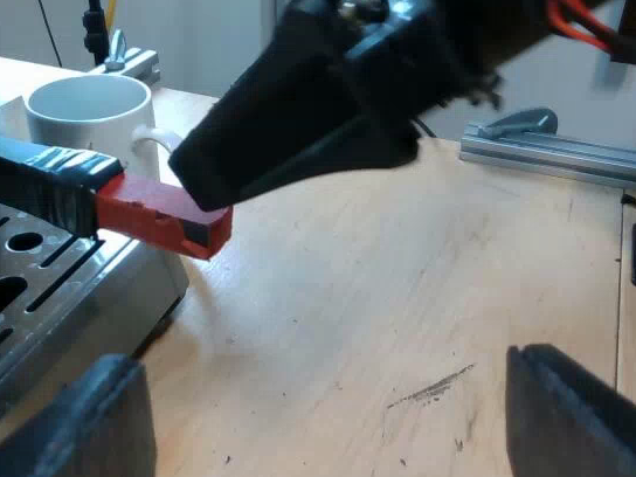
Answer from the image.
- Of the wooden table seen at column 389, row 302 and the handle seen at column 15, row 173, which has the smaller depth?
- The handle.
- Of the aluminium rail seen at column 559, row 150 and the drip tray seen at column 4, row 290, which has the smaller depth?
- The drip tray.
- Of the surface at column 631, row 447 and the surface at column 7, row 76, which has the smaller depth?
- The surface at column 631, row 447.
- Of the surface at column 336, row 375 and the surface at column 490, row 262, which has the smaller depth?
- The surface at column 336, row 375.
- Of the surface at column 486, row 306 and the surface at column 6, row 348, which has the smaller depth?
- The surface at column 6, row 348.
- How far does the surface at column 583, row 78 lie from the point of view of this shot, in centimetres?
- Around 107.3 centimeters.
